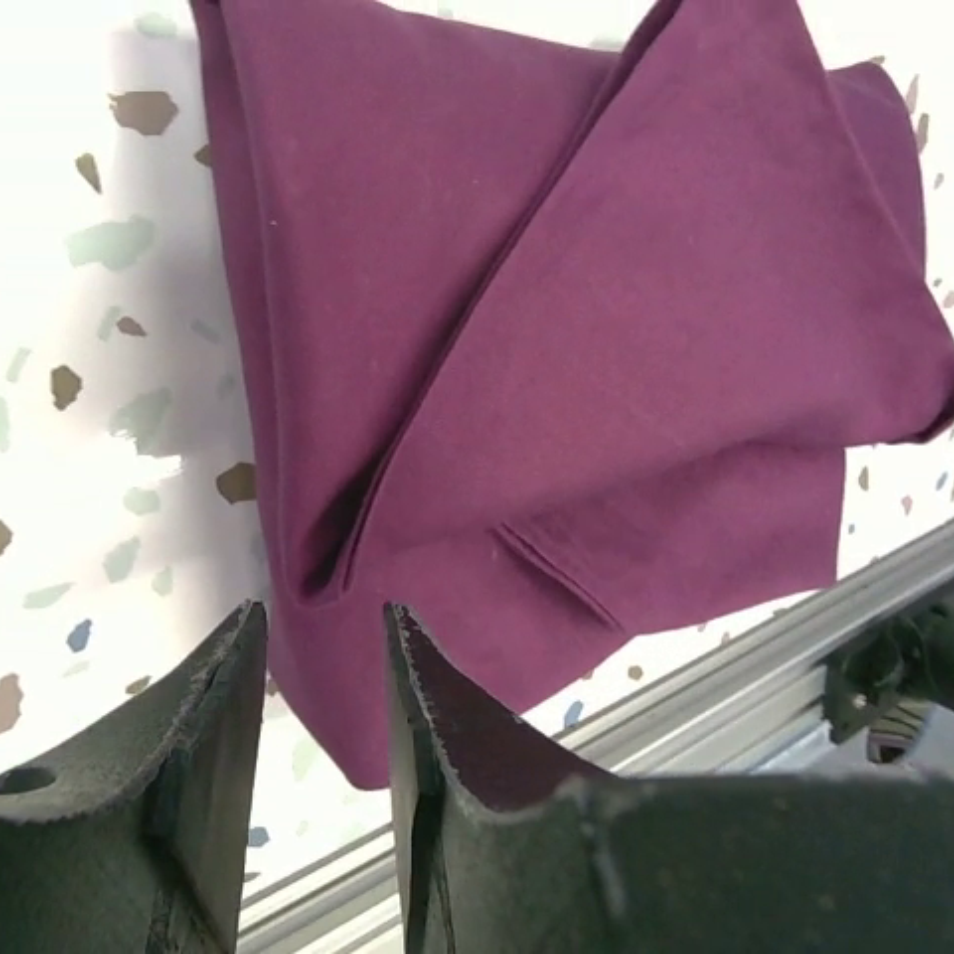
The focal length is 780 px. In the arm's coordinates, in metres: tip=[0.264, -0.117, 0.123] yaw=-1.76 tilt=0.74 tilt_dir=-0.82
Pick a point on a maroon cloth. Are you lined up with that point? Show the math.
Maroon cloth: pixel (583, 309)
Where the gripper would land if lowered straight down: (169, 476)
Gap right in the image ≈ 0.092 m
Gap up in the image ≈ 0.053 m
Image right, in the arm's axes = (cos(yaw), sin(yaw)) = (cos(-1.76), sin(-1.76)) = (-0.188, -0.982)
Image up, in the arm's axes = (-sin(yaw), cos(yaw)) = (0.982, -0.188)
Move = gap right · image right + gap up · image up = 0.092 · (-0.188, -0.982) + 0.053 · (0.982, -0.188) = (0.035, -0.100) m
Target = tip + move = (0.264, -0.117) + (0.035, -0.100) = (0.299, -0.217) m
Length of the move = √(0.035² + (-0.100)²) = 0.106 m
Lined up (within 0.02 m)? 0.106 ≥ 0.02, so no
